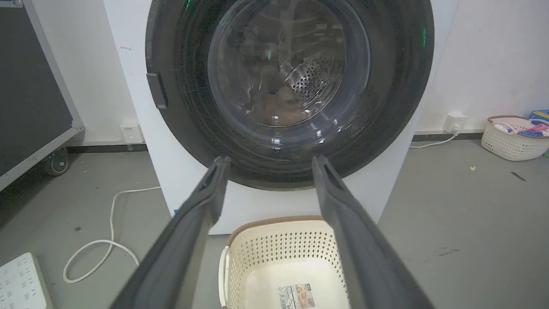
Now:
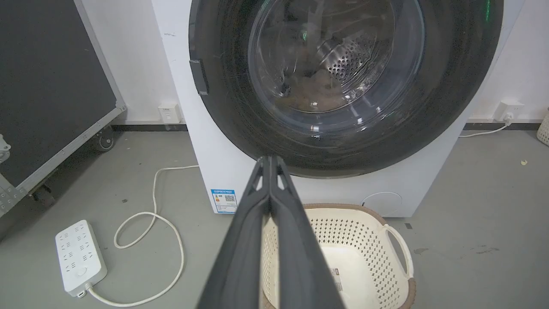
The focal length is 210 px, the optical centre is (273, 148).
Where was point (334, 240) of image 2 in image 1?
[305, 254]
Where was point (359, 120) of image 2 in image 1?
[318, 132]
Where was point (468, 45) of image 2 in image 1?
[408, 61]
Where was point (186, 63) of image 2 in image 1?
[143, 76]
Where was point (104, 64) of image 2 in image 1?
[60, 82]
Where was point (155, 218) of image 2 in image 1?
[112, 246]
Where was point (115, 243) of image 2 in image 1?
[64, 278]
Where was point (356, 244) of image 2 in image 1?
[326, 257]
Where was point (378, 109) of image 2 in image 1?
[335, 121]
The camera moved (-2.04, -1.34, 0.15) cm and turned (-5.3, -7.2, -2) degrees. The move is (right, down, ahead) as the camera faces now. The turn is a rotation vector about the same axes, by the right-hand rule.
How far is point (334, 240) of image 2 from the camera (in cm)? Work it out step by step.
In image 1: (305, 254)
Lens distortion: small
Without the rotation = (305, 254) rotated by (5.3, 7.2, 2) degrees = (327, 234)
Shift in x = 327 - 334 = -7 px, too small to triangulate
Depth by eye ≈ 58.3 cm
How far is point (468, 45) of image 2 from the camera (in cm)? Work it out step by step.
In image 1: (408, 61)
Lens distortion: too large to triangulate
Depth by eye ≈ 30.5 cm
